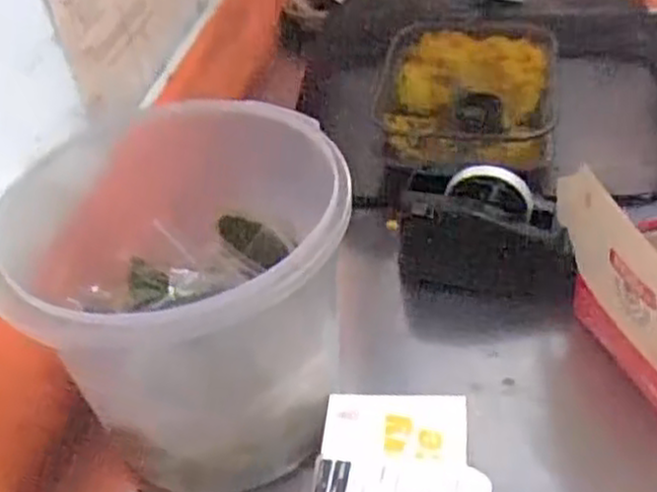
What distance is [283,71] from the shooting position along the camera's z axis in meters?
1.099

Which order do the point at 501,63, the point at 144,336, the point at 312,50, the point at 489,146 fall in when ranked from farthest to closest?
1. the point at 312,50
2. the point at 501,63
3. the point at 489,146
4. the point at 144,336

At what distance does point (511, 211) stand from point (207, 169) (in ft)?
0.941

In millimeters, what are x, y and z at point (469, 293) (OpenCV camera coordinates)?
(138, 46, 777)

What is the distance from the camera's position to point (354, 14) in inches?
43.13

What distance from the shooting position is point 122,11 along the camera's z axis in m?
0.714

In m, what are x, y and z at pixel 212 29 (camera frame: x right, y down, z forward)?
(-0.151, -0.284, 1.038)

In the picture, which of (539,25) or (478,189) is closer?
(478,189)

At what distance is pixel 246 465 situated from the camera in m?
0.614

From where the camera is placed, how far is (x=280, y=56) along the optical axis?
1091 mm

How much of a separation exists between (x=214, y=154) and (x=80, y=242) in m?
0.148

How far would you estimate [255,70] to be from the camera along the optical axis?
1.101m

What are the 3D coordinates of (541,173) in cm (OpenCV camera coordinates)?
(24.6, -8.4, 91.4)

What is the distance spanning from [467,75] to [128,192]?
476 mm

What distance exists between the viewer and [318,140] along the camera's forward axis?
0.607m

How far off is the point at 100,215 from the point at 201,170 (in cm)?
10.1

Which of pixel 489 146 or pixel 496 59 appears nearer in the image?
pixel 489 146

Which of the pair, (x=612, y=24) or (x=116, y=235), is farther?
(x=612, y=24)

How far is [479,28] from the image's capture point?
1032 mm

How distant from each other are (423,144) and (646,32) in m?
0.397

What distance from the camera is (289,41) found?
1087 mm

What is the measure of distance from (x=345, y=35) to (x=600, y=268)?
0.588 m

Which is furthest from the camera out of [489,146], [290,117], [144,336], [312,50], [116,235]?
[312,50]
